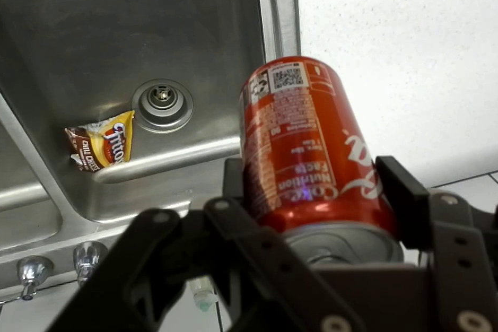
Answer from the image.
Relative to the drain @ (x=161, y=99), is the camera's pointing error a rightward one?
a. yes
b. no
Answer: a.
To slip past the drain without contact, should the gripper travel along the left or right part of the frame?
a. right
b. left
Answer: a.
